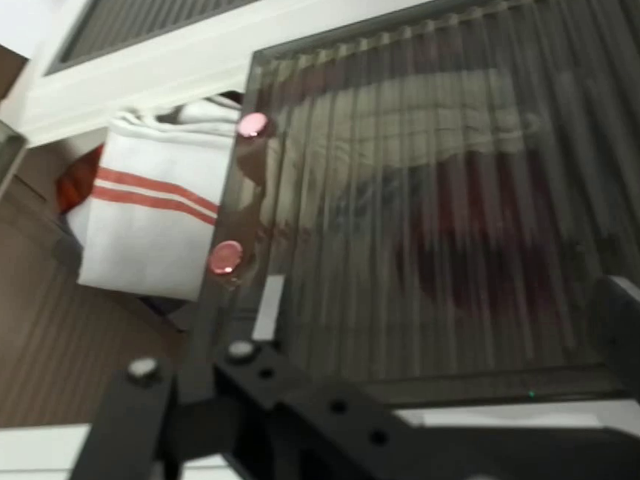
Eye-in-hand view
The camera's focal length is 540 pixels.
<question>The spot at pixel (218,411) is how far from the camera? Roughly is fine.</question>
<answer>I'd estimate 11 cm.</answer>
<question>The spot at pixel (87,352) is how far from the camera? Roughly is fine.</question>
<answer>I'd estimate 47 cm.</answer>
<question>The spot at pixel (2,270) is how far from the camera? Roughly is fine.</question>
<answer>I'd estimate 41 cm.</answer>
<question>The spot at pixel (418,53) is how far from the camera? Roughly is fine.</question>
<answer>I'd estimate 27 cm.</answer>
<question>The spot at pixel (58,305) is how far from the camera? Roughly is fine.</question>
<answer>I'd estimate 45 cm.</answer>
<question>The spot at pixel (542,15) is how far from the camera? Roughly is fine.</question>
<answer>I'd estimate 25 cm.</answer>
